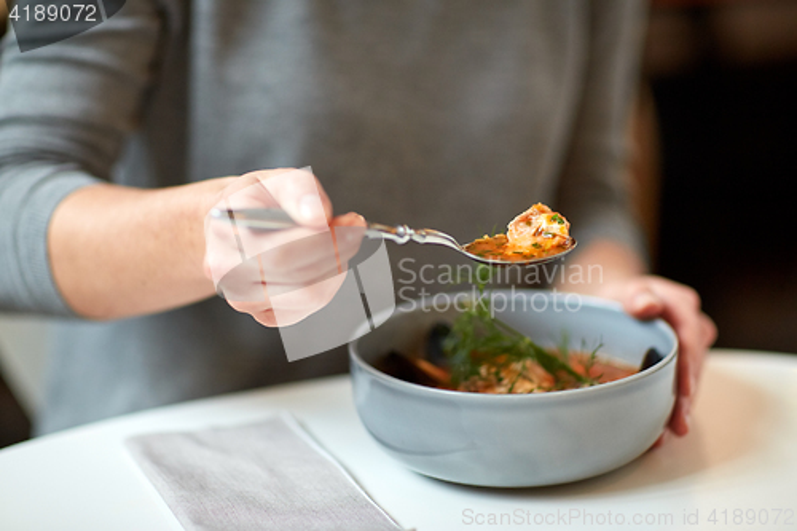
(1) Estimate depth: the metal spoon at pixel column 373, row 232. Report lengths in m. No need to be exact.
Solution: 0.49
(2) Can you estimate how long the blue-gray bowl is, in m? No need to be exact.
Solution: 0.16
(3) Tell me how long the food on spoon at pixel column 526, row 236 is, end to end. Report lengths in m. No need to be exact.
Solution: 0.05
(4) From the camera's point of view, is the blue-gray bowl or the dill sprig farther away?
Solution: dill sprig
(5) The metal spoon at pixel column 373, row 232 — real length, in m? No need to be exact.
Solution: 0.16
